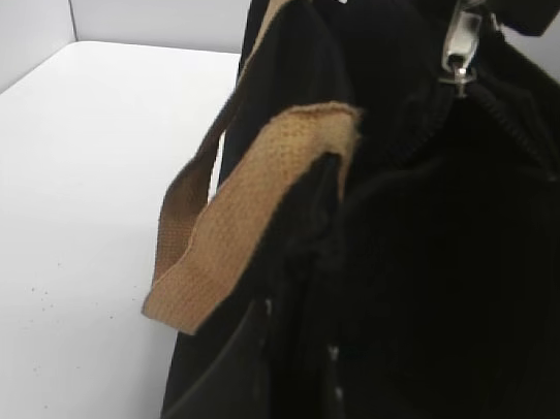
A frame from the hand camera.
If I'm looking through this camera, how far away is the surface at x=190, y=74? Answer in m. The distance between the lens and the surface at x=190, y=74 is 0.496 m.
distance camera the surface at x=58, y=392
Answer in m. The surface at x=58, y=392 lies at roughly 0.214 m from the camera.
From where the camera stands, is the surface at x=144, y=156 or the surface at x=35, y=367 closer? The surface at x=144, y=156 and the surface at x=35, y=367 differ in depth, and the closer of them is the surface at x=35, y=367.
Which is the more distant of the surface at x=65, y=166 and the surface at x=150, y=84? Depth comparison of the surface at x=65, y=166 and the surface at x=150, y=84: the farther is the surface at x=150, y=84.
How far away does the surface at x=137, y=224 sit from the point where this was shot? Answer in m. Looking through the camera, the surface at x=137, y=224 is about 0.306 m away.
